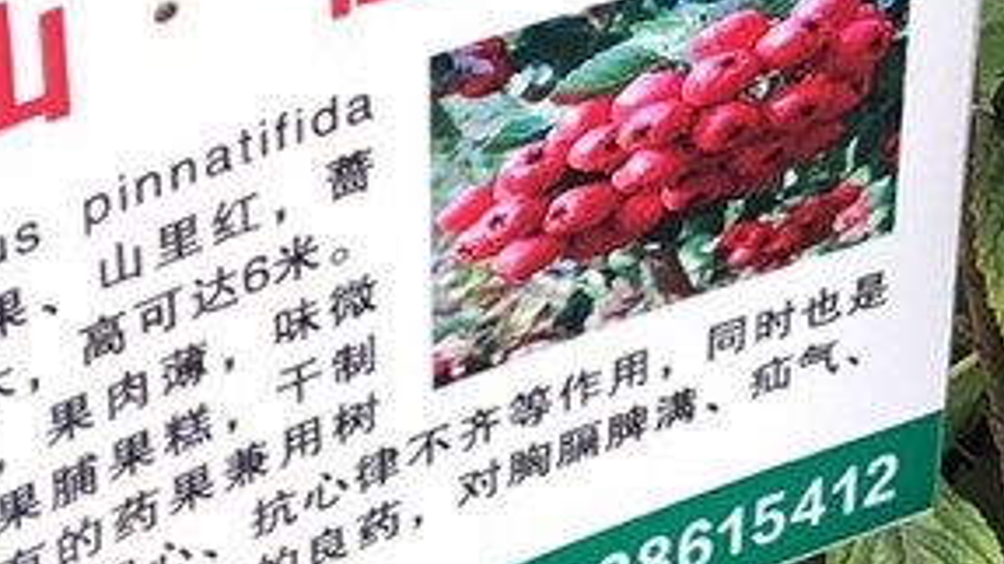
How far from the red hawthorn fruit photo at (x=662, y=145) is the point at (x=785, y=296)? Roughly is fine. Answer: 7 centimeters
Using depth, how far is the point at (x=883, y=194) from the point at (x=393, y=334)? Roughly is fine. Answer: 13 centimeters
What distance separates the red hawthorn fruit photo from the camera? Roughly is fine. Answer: 109 centimeters
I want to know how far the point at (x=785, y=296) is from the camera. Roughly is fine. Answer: 115 centimeters
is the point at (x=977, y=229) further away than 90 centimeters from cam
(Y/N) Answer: Y
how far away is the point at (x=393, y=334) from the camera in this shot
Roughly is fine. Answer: 109 centimeters
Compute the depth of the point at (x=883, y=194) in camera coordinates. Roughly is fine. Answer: 114 centimeters
